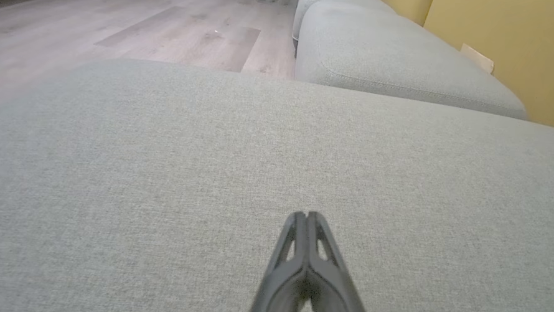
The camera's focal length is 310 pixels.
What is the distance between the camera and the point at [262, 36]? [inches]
About 89.1 in from the camera.
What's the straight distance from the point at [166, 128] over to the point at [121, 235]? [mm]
Close to 131 mm.
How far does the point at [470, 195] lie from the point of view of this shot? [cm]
Estimated at 26.5 cm.
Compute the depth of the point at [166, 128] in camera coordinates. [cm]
The camera is 30.7 cm from the point at [166, 128].
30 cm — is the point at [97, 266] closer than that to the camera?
yes
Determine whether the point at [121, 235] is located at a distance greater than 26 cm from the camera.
no
